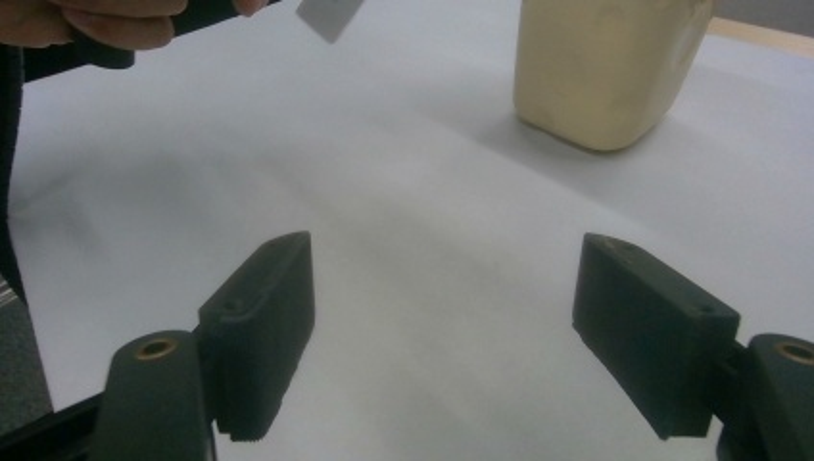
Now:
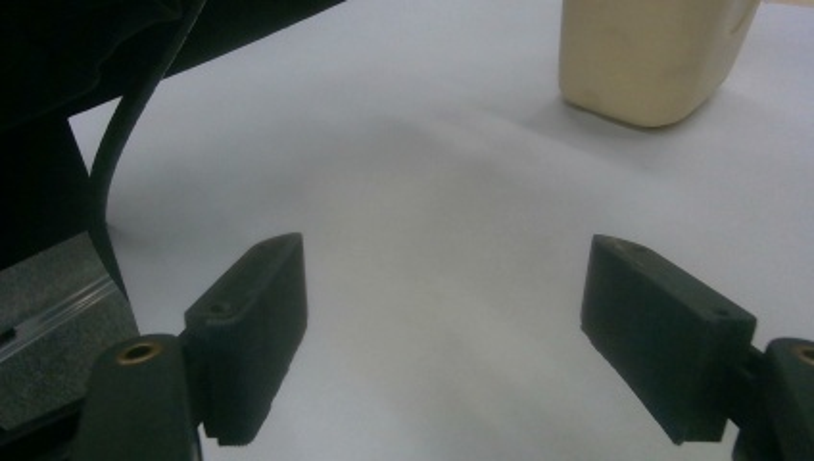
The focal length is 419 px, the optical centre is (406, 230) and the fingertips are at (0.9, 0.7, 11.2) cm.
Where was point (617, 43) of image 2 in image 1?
[571, 65]
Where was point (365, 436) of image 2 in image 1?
out of view
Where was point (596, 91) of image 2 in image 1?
[549, 110]
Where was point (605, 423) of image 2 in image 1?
out of view
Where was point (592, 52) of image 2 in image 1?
[547, 72]
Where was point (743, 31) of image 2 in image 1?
[688, 63]
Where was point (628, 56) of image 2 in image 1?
[582, 79]
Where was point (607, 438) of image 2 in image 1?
out of view
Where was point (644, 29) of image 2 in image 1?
[598, 54]
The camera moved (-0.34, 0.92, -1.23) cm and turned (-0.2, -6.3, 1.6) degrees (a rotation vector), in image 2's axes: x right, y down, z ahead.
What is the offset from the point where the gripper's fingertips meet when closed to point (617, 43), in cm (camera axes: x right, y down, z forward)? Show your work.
In image 1: (571, 65)
Lens distortion: small
With the camera's turn undone = (571, 65) rotated by (0.2, 6.3, -1.6) degrees = (622, 49)
Disparity in y = 49 - 43 = 6 px, too small to triangulate
Estimated depth: about 22.9 cm
Right of the camera = (x - centre x) * depth / focal length = (617 - 406) * 22.9 / 419 = 11.5 cm
Down from the camera = (y - centre y) * depth / focal length = (43 - 230) * 22.9 / 419 = -10.2 cm
Offset = (right, down, depth) - fingertips = (11.5, -10.2, 22.9) - (0.9, 0.7, 11.2) = (10.6, -10.9, 11.7) cm
Is that point where the fingertips would close? no
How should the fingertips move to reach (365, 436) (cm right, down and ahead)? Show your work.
In image 1: out of view, so can't triangulate
Estimated depth: about 16.0 cm
Right of the camera = (x - centre x) * depth / focal length = (365 - 406) * 16.0 / 419 = -1.6 cm
Down from the camera = (y - centre y) * depth / focal length = (436 - 230) * 16.0 / 419 = 7.9 cm
Offset = (right, down, depth) - fingertips = (-1.6, 7.9, 16.0) - (0.9, 0.7, 11.2) = (-2.5, 7.2, 4.8) cm
Is that point where the fingertips would close? no
